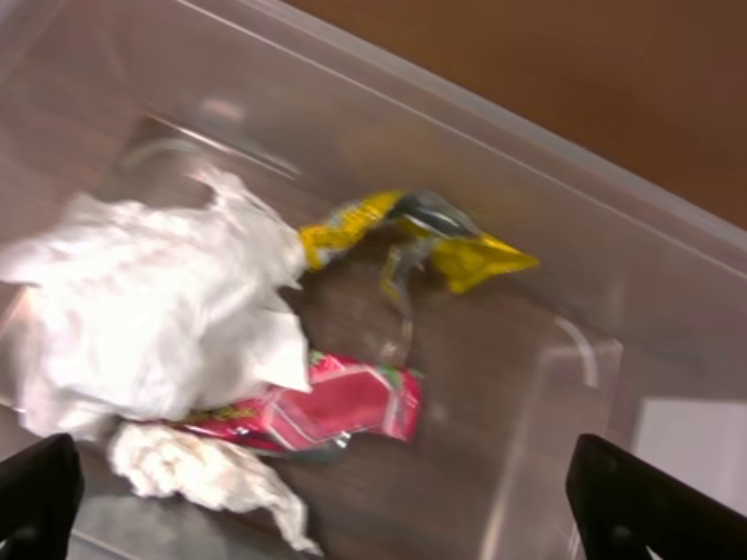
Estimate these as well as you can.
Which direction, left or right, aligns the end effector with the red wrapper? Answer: Right.
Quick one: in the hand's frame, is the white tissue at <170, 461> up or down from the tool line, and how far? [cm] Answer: Down: 7.7 cm.
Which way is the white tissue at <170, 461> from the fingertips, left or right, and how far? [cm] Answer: Left: 6.1 cm.
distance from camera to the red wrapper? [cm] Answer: 22.9 cm.
